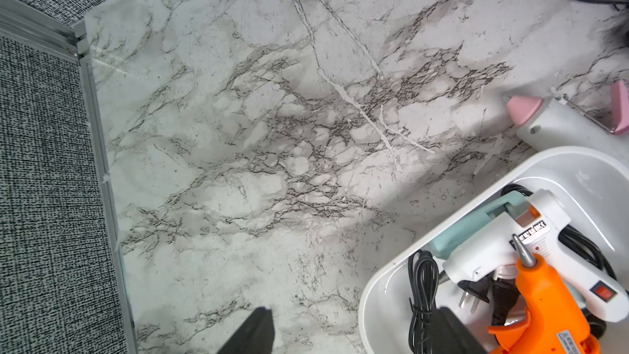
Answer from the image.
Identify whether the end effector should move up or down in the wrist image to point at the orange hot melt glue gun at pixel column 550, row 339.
down
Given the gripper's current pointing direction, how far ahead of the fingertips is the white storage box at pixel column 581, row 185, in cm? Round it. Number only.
13
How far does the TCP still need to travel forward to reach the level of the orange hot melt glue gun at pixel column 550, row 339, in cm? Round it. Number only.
6
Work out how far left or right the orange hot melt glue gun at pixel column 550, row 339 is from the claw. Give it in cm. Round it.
15 to the right
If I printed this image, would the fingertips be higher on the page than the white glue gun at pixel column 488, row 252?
no
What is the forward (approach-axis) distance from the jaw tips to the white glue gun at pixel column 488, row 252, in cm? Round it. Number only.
10
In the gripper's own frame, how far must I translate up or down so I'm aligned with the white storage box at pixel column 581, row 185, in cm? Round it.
2 down
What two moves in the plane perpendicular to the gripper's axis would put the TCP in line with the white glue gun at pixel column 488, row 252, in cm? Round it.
11 to the right / 6 down
